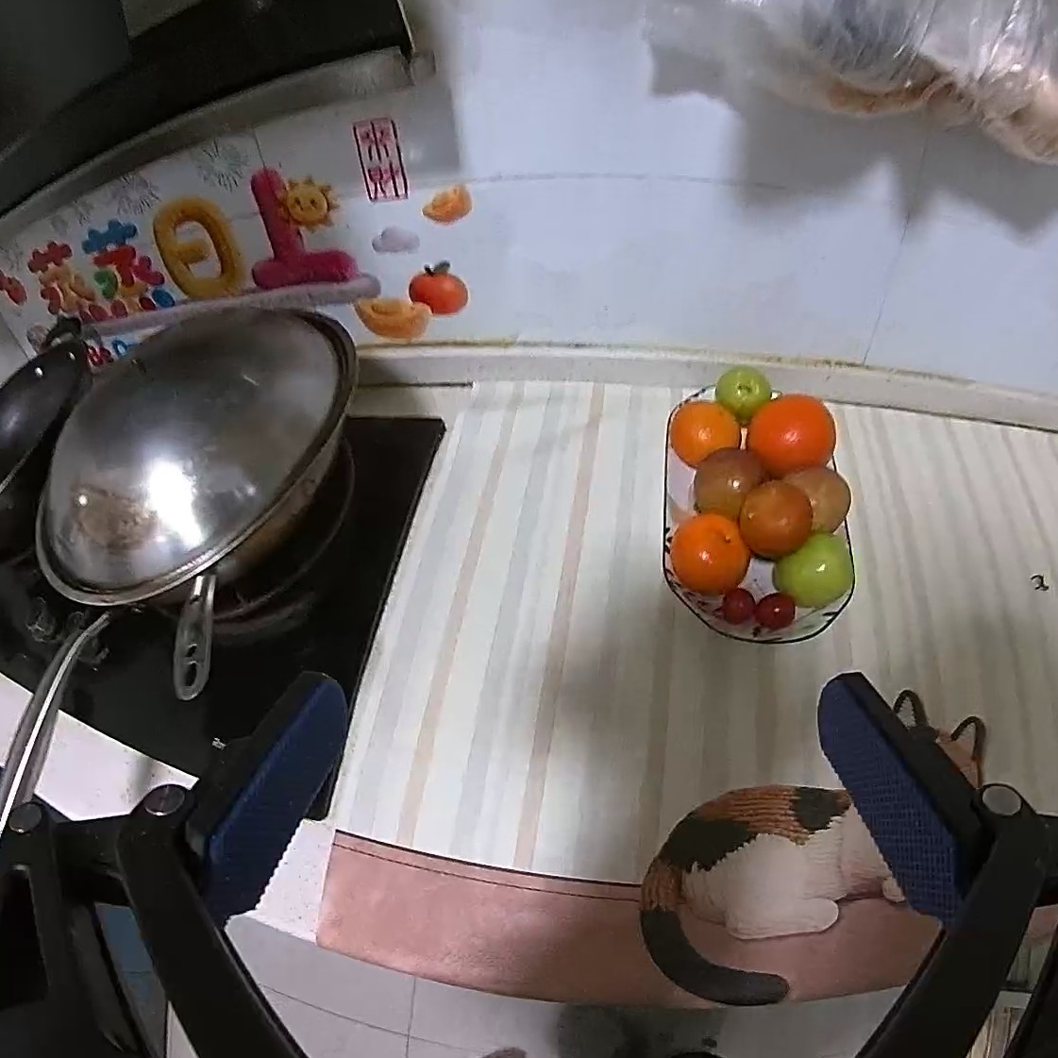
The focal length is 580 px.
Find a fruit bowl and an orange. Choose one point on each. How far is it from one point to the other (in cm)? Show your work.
Fruit bowl: at (808, 623), depth ~ 41.0 cm
Orange: at (708, 554), depth ~ 41.3 cm
Difference across the image ~ 9.7 cm
Depth difference = 41.3 - 41.0 = 0.3 cm
Straight-line distance = sqrt(difference across the image**2 + depth difference**2) = sqrt(9.7**2 + 0.3**2) = 9.7 cm
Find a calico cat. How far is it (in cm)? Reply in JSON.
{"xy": [761, 861], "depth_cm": 32.6}
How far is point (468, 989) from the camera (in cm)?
27.9
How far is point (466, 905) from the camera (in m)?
0.316
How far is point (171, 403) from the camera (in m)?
0.336
